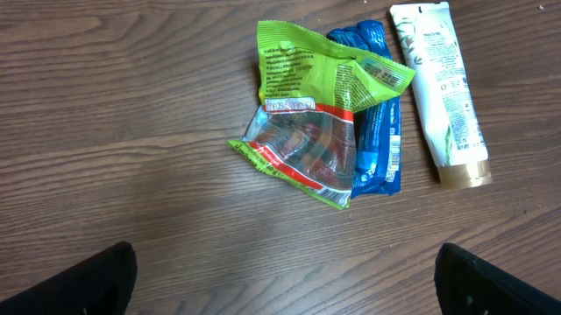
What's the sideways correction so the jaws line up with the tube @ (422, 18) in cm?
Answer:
Right 15.7 centimetres
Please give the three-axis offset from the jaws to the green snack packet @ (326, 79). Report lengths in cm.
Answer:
Right 3.9 centimetres, then up 2.5 centimetres, then forward 18.1 centimetres
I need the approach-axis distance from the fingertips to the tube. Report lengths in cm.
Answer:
Approximately 28.3 centimetres
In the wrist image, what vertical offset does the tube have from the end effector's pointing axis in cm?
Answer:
Up 7.4 centimetres
